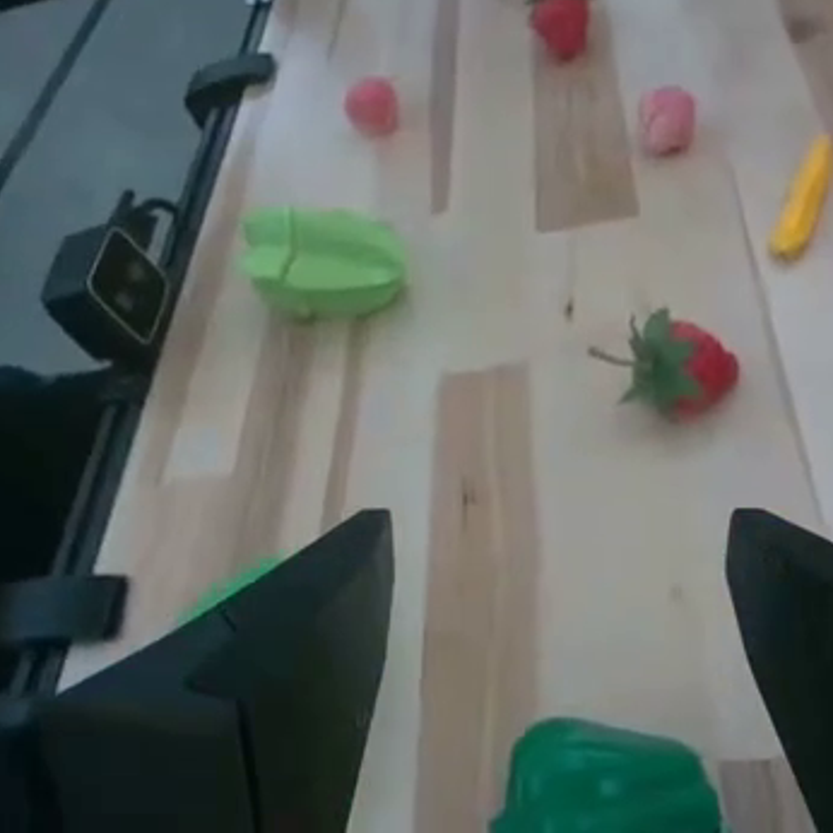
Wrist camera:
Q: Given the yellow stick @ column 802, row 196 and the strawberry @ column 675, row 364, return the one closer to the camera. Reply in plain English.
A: Of the strawberry @ column 675, row 364 and the yellow stick @ column 802, row 196, the one nearer the lens is the strawberry.
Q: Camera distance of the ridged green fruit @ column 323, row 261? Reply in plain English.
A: Seen from the camera, the ridged green fruit @ column 323, row 261 lies at a depth of 33.5 centimetres.
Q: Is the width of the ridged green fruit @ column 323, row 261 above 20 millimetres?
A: yes
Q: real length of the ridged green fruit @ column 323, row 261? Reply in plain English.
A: Lengthwise, the ridged green fruit @ column 323, row 261 comes in at around 7.2 centimetres.
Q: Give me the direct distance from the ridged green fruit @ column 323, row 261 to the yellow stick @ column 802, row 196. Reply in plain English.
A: The yellow stick @ column 802, row 196 lies at a distance from the ridged green fruit @ column 323, row 261 of about 20.2 centimetres.
